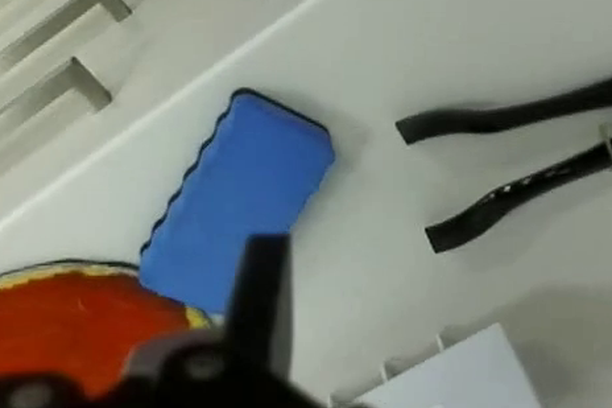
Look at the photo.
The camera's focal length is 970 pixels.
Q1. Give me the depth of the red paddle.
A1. 19.0 inches.

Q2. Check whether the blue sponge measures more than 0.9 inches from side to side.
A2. Yep.

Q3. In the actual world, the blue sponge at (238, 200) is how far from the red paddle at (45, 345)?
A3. 5.1 inches.

